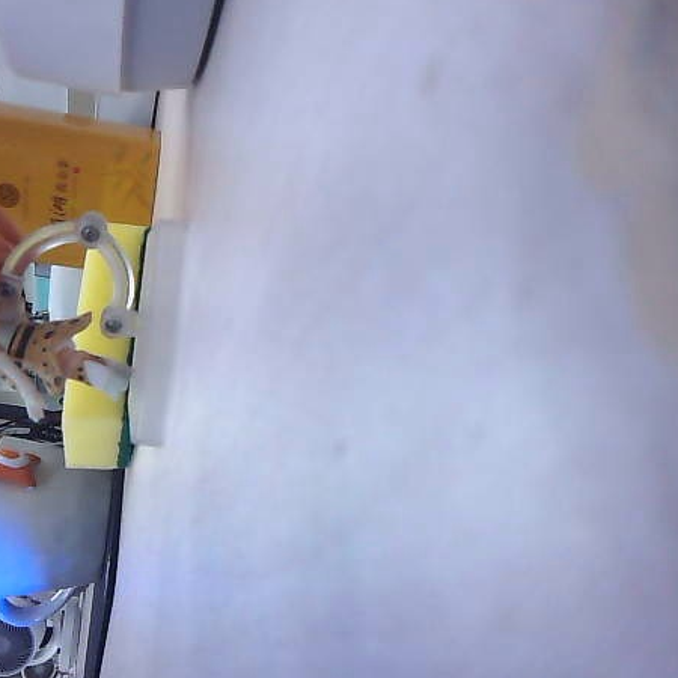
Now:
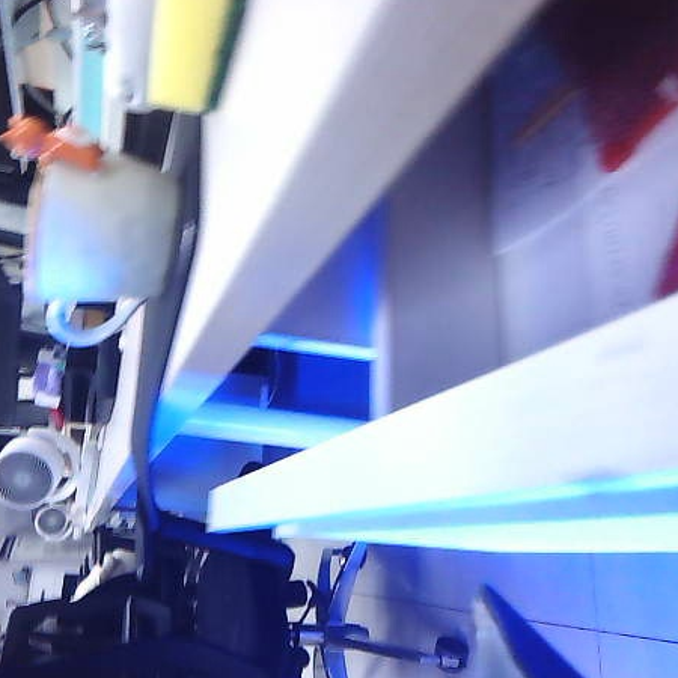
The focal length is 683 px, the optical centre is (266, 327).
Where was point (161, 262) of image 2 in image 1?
[97, 556]
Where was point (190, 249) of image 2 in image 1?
[111, 586]
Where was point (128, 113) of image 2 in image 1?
hidden
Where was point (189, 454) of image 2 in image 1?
hidden
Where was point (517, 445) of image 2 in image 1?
out of view
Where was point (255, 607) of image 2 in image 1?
out of view
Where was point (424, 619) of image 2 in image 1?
out of view
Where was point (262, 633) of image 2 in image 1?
out of view
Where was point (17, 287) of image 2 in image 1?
out of view
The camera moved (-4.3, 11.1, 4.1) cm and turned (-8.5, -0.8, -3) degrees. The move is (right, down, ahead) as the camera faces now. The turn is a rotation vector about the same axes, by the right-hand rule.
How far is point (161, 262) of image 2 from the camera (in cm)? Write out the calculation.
In image 1: (97, 556)
Lens distortion: small
Without the rotation = (97, 556) rotated by (8.5, 0.8, 3) degrees = (104, 439)
Parallax in y = 439 − 262 = 177 px
Pixels from centre = 439 − 327 = 112 px
Depth = (focal length × move down − pixels from centre × move ahead) ÷ parallax = (683 × 11.1 − 112 × 4.1) ÷ 177 = (7581.3 − 459.2) ÷ 177 = 7122.1 ÷ 177 = 40.2 cm
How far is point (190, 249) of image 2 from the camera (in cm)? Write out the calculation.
In image 1: (111, 586)
Lens distortion: small
Without the rotation = (111, 586) rotated by (8.5, 0.8, 3) degrees = (117, 467)
Parallax in y = 467 − 249 = 218 px
Pixels from centre = 467 − 327 = 140 px
Depth = (focal length × move down − pixels from centre × move ahead) ÷ parallax = (683 × 11.1 − 140 × 4.1) ÷ 218 = (7581.3 − 574) ÷ 218 = 7007.3 ÷ 218 = 32.1 cm
